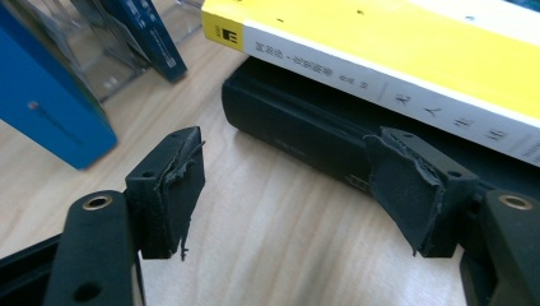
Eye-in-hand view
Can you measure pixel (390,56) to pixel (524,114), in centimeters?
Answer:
4.5 centimeters.
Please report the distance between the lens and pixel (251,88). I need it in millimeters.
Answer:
136 millimeters.
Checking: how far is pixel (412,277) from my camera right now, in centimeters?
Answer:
12.0 centimeters.
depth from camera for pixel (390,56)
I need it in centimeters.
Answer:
10.0 centimeters.
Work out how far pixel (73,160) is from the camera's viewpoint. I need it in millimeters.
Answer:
154 millimeters.
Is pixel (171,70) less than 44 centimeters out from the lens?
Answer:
Yep.
